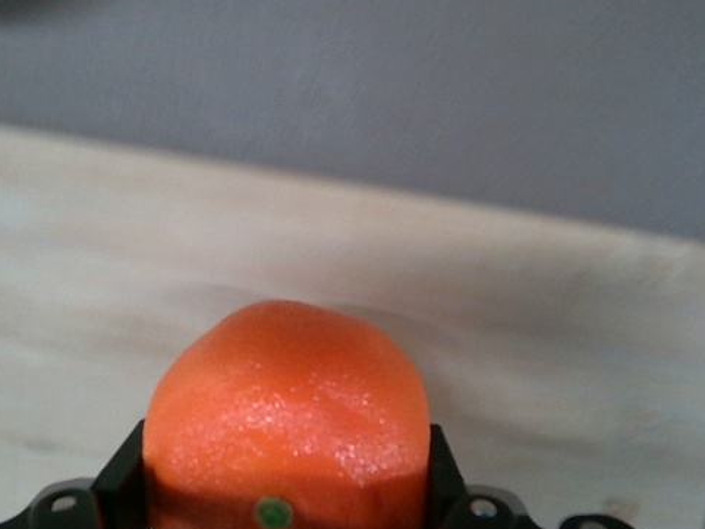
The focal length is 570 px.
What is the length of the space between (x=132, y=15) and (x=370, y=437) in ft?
0.519

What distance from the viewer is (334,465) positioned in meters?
0.120

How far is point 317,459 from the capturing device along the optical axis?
11.9cm

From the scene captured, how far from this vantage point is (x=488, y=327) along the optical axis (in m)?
0.182

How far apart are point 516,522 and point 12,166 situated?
0.183m

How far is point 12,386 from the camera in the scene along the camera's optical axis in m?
0.193

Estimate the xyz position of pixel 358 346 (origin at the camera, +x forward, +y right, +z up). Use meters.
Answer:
(0.134, 0.001, -0.019)

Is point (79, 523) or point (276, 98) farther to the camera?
point (276, 98)

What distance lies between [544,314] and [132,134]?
0.149 metres

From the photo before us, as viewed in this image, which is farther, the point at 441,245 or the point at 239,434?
the point at 441,245

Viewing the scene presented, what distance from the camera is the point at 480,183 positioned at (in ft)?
0.614

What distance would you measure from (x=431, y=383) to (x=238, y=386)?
3.18 inches

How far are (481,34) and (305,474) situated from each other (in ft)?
0.468

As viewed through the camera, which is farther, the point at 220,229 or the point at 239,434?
the point at 220,229

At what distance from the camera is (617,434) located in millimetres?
184

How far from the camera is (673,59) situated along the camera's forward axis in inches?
7.08

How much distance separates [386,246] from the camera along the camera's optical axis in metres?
0.180

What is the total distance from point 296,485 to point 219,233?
0.091 metres

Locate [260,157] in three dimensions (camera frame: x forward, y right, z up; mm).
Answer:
(190, -31, 36)

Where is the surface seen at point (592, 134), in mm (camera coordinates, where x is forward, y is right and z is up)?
(184, 77, 42)

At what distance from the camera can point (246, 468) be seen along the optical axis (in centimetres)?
11.9
